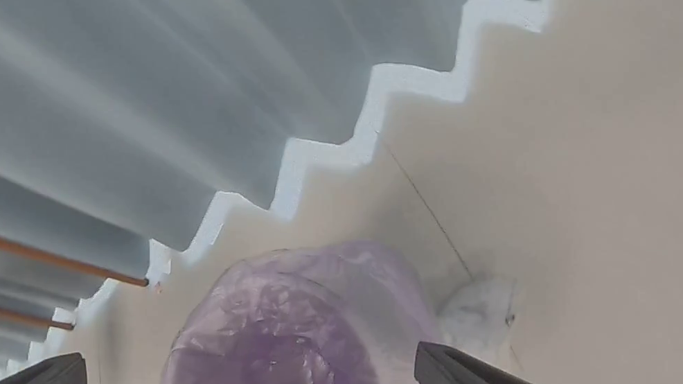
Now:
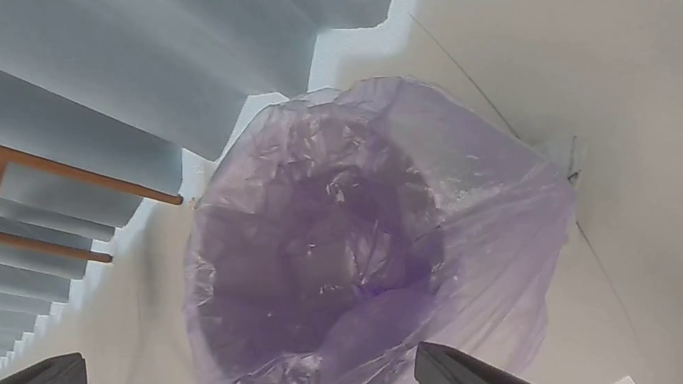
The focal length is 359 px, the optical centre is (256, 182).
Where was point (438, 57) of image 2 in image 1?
[399, 178]
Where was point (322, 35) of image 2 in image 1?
[291, 143]
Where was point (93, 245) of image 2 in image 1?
[55, 314]
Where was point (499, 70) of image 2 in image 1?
[454, 199]
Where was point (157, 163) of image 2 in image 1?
[126, 251]
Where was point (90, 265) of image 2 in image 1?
[51, 331]
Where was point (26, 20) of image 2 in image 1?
[7, 117]
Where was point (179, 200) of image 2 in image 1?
[145, 283]
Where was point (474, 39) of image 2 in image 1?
[433, 164]
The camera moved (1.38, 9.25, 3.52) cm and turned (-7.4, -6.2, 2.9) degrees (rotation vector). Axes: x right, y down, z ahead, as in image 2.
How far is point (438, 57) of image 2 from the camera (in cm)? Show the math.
In image 1: (399, 178)
Lens distortion: too large to triangulate
Estimated depth ≈ 46.0 cm
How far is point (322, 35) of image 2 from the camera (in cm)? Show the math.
In image 1: (291, 143)
Lens distortion: too large to triangulate
Estimated depth ≈ 59.7 cm
